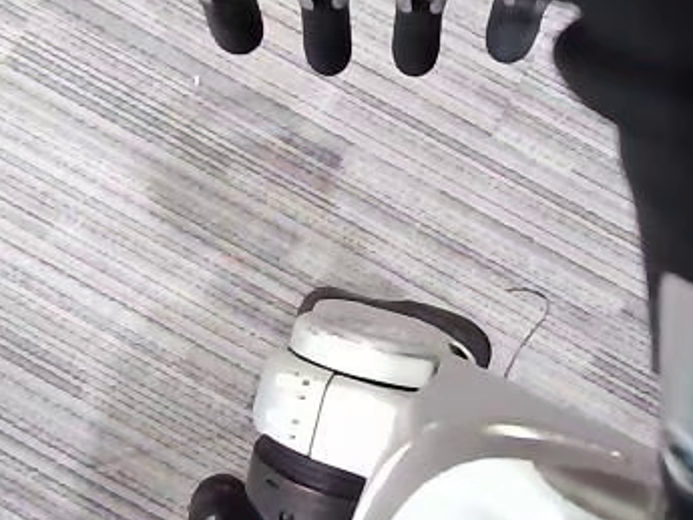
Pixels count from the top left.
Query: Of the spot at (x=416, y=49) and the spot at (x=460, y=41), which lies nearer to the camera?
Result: That's the spot at (x=416, y=49).
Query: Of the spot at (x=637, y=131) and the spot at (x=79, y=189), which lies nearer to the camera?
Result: That's the spot at (x=637, y=131).
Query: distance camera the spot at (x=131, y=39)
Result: It's 60.6 centimeters away.
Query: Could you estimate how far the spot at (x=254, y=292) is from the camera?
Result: I'd estimate 60.0 centimeters.
